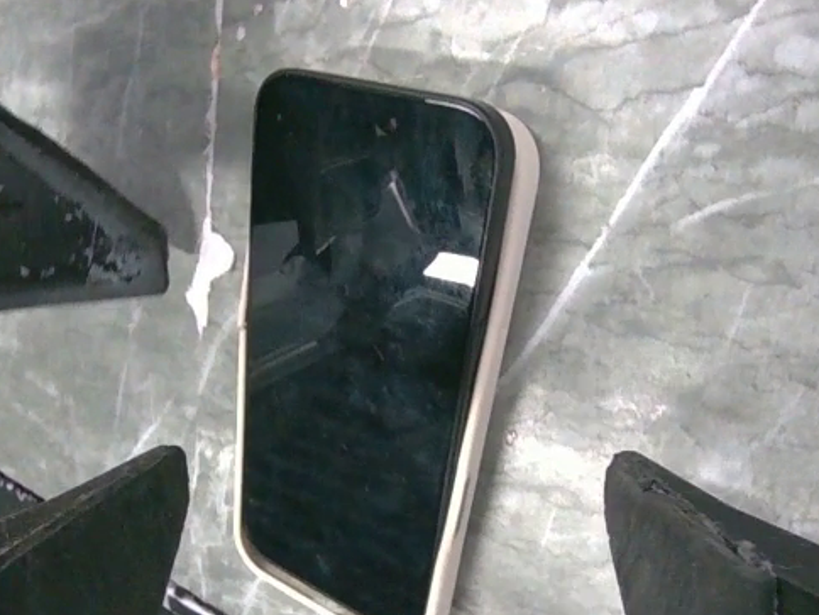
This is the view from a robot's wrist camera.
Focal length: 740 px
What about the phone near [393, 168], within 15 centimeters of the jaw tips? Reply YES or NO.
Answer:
YES
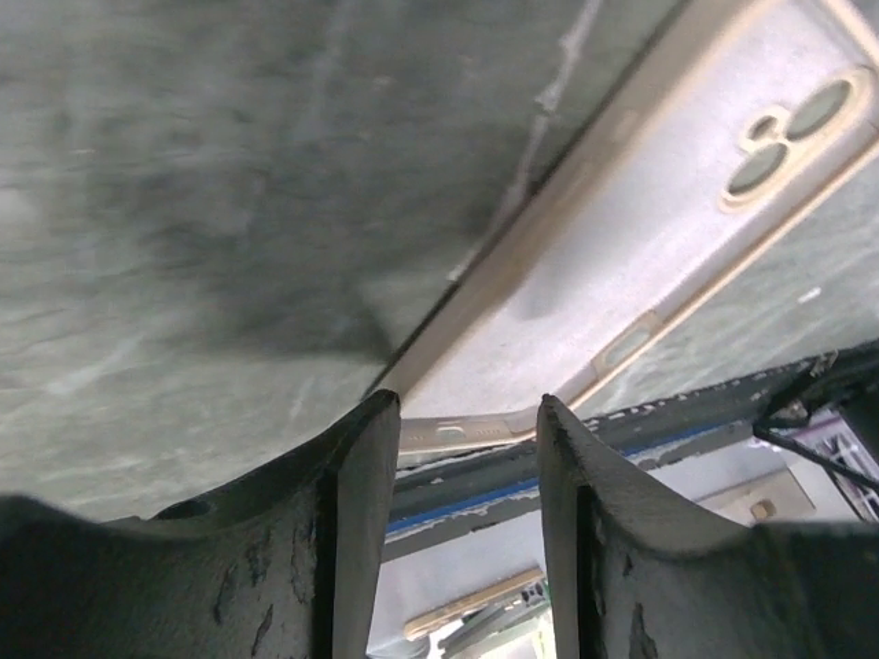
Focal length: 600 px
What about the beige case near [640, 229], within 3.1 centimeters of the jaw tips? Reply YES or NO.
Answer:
NO
